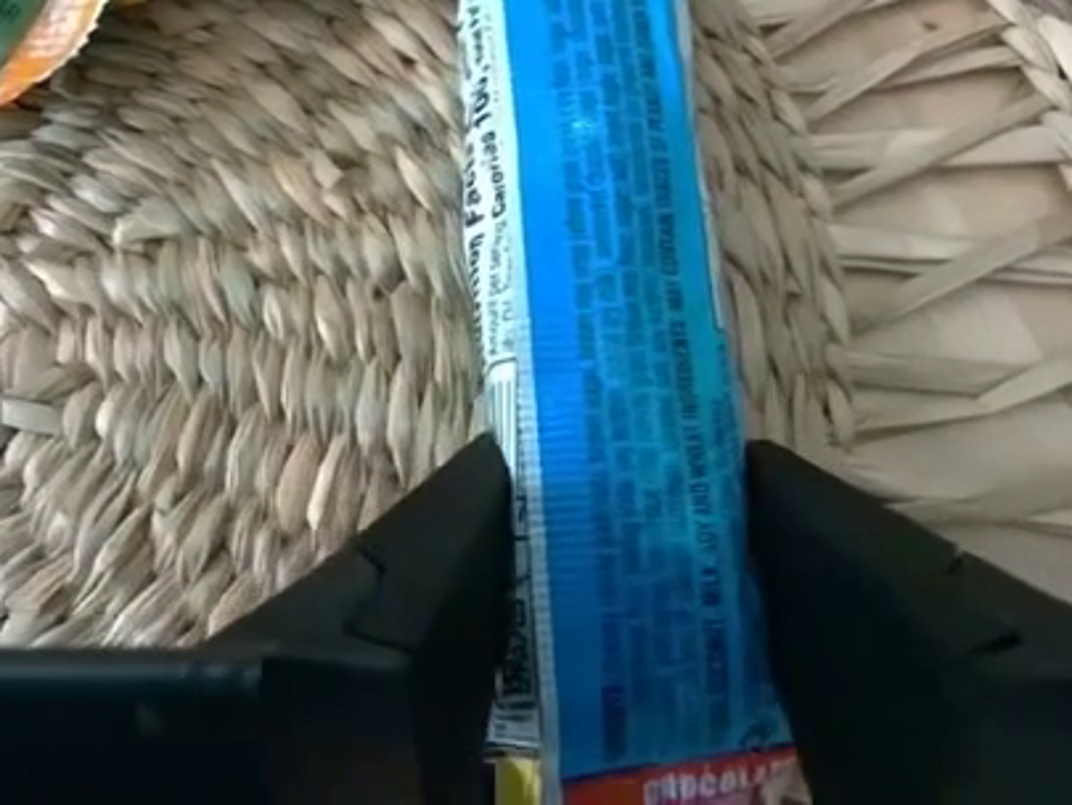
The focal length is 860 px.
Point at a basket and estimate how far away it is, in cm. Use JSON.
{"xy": [112, 385], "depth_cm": 11.8}
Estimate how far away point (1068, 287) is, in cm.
11.9
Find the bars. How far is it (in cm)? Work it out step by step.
Pixel: (599, 356)
Endpoints: (485, 349), (725, 320)
Size in the image = sqrt((725 - 485)**2 + (349 - 320)**2) = 242 px
Actual size ~ 2.8 cm
Distance = focal length * actual size / size in the image = 860 * 2.8 / 242 = 10.0 cm
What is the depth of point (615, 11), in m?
0.107
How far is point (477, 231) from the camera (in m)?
0.106
